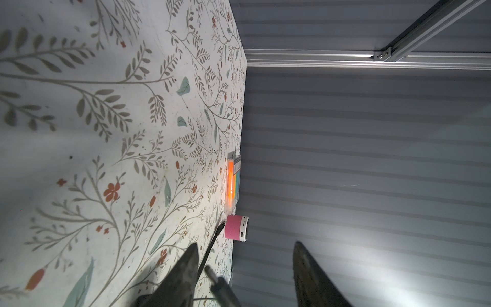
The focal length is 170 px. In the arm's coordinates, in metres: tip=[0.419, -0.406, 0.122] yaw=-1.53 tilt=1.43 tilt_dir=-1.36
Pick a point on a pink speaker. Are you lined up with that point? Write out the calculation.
Pink speaker: pixel (236, 225)
Where the gripper would land, going straight down: (84, 234)
Offset right in the picture ~ 0.310 m
Offset up in the picture ~ -0.234 m (measured parallel to the ground, though from here the point appears above the landing spot)
Picture right, in the arm's axes = (cos(yaw), sin(yaw)) = (cos(-1.53), sin(-1.53)) = (0.041, -0.999)
Picture up, in the arm's axes = (-sin(yaw), cos(yaw)) = (0.999, 0.041)
Move = offset right * picture right + offset up * picture up = 0.310 * (0.041, -0.999) + (-0.234) * (0.999, 0.041) = (-0.221, -0.319) m
Target = tip + move = (0.419, -0.406) + (-0.221, -0.319) = (0.198, -0.725) m
Distance to move = sqrt((-0.221)**2 + (-0.319)**2) = 0.388 m
Lined up (within 0.02 m)? 0.388 >= 0.02, so no
